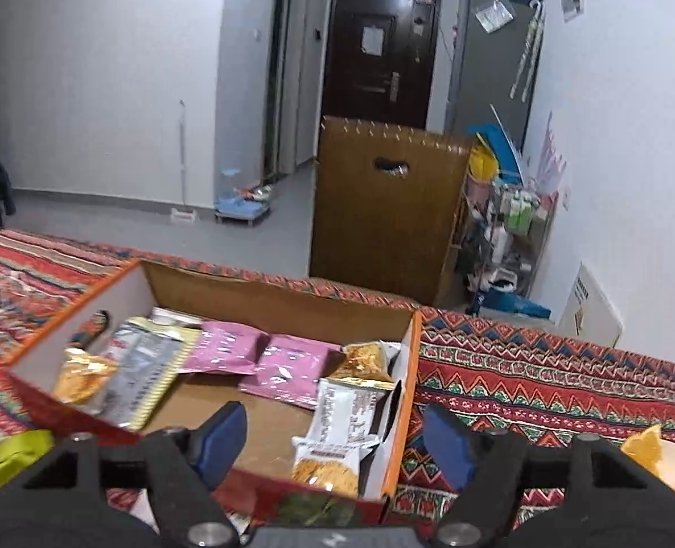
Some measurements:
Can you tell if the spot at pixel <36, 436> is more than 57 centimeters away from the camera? no
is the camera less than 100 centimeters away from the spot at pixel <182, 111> no
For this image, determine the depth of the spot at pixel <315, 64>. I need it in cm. around 418.6 centimeters
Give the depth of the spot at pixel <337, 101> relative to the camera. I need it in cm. around 443.7 centimeters
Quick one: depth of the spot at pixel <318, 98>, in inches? around 176.0 inches
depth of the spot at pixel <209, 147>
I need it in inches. around 104.8 inches
